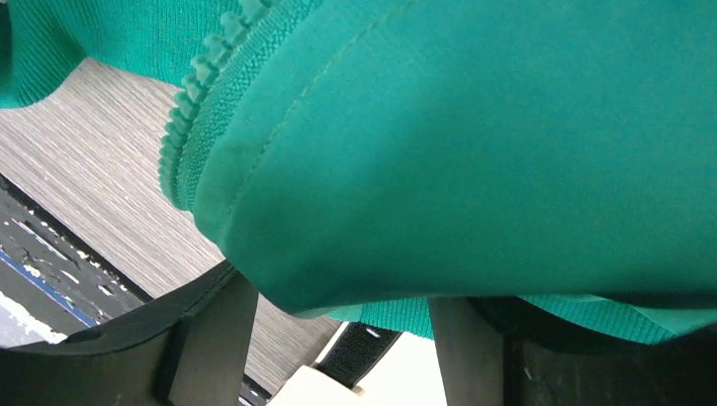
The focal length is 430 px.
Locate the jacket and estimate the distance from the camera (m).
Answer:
[528, 132], 0.072 m

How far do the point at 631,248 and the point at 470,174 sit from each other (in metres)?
0.031

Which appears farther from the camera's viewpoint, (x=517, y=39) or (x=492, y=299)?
(x=492, y=299)

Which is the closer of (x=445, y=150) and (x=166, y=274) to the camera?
(x=445, y=150)

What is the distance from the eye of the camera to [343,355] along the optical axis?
0.625 ft

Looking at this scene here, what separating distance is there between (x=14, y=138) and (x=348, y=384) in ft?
0.685

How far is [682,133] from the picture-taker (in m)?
0.069

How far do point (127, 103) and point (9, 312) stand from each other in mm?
246

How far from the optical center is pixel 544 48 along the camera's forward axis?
0.067 metres

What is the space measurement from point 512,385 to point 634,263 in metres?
0.031

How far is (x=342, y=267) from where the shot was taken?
86 millimetres

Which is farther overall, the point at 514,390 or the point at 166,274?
the point at 166,274

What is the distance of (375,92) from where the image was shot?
0.073m

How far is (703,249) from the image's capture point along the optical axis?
0.074 meters

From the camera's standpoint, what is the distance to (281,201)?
0.082 m

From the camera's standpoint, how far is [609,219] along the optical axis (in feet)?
0.245

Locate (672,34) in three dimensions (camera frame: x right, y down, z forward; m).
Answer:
(0.048, -0.026, 0.065)

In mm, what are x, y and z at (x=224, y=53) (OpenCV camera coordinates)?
(-26, -29, 82)
